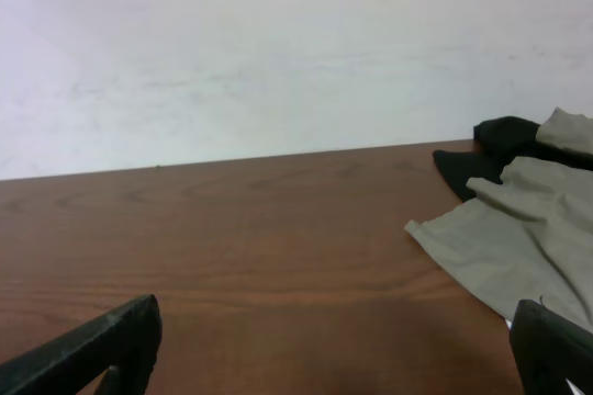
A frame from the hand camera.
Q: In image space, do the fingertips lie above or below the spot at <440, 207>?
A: below
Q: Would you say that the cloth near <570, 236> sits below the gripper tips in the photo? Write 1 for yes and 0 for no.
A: 0
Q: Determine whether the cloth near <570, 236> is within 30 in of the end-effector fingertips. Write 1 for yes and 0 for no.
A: 1
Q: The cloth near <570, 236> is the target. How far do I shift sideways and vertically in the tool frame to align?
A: 7.7 in right, then 3.3 in down
